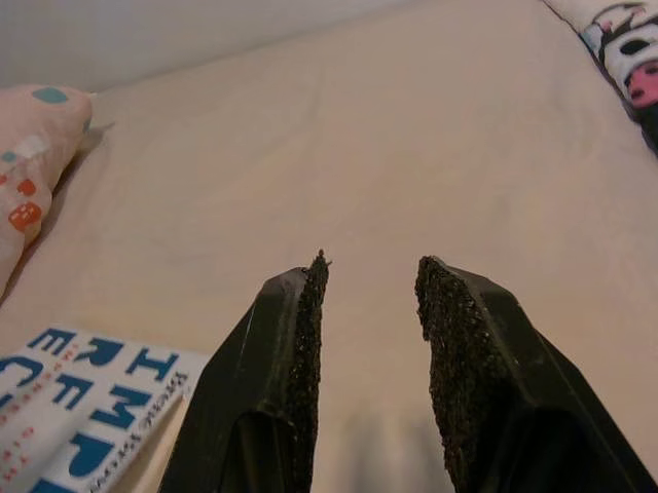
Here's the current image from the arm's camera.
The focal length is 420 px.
[request] Need depth of the point at (523,325) from the camera.
[reply] 7.0 cm
[request] Which is closer to where the photo was taken from, the point at (111,279) or the point at (46,413)?
[reply] the point at (46,413)
[request] Would you say the point at (208,64) is behind the point at (532,27), depth-wise, from the camera's view? Reply YES or NO.
[reply] YES
[request] camera to the point at (489,336) distance pls
[reply] 6.7 cm
[request] How far does the point at (462,350) lie from the point of view of this shot?
[reply] 7.7 cm
[request] Estimate, in the real 3D scene, the distance from the point at (462,350) to the point at (208,64).
[reply] 88.6 cm
